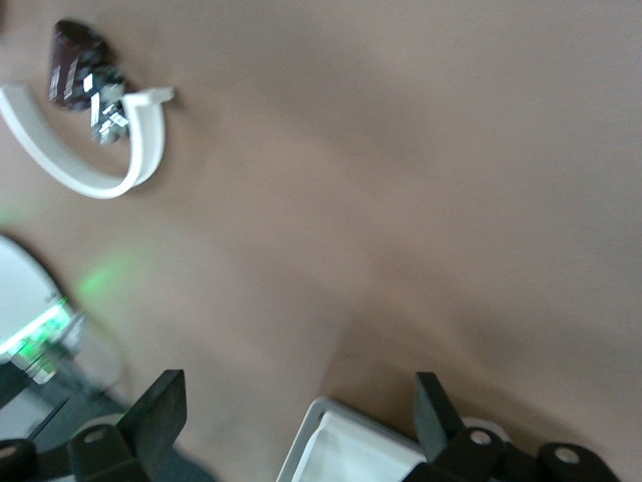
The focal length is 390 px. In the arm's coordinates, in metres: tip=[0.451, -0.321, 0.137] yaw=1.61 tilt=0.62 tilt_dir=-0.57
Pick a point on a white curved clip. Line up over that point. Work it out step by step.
White curved clip: at (21, 110)
Where the gripper would land: (385, 228)
Error right in the picture ≈ -0.332 m
Error up in the picture ≈ 0.057 m
Picture right, in the arm's axes = (cos(yaw), sin(yaw)) = (cos(1.61), sin(1.61)) = (-0.039, 0.999)
Picture up, in the arm's axes = (-sin(yaw), cos(yaw)) = (-0.999, -0.039)
Move = error right * picture right + error up * picture up = -0.332 * (-0.039, 0.999) + 0.057 * (-0.999, -0.039) = (-0.044, -0.334) m
Target = tip + move = (0.451, -0.321) + (-0.044, -0.334) = (0.407, -0.655) m
Distance to move = sqrt((-0.044)^2 + (-0.334)^2) = 0.337 m
Lined up to begin with (within 0.02 m)? 0.337 >= 0.02, so no
